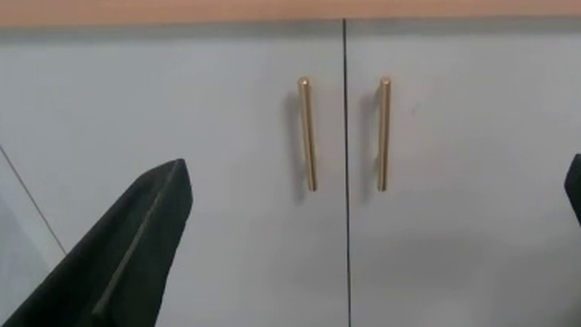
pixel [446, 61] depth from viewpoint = 48.4 cm
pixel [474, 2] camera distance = 43.4 cm
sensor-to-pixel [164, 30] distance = 49.2 cm
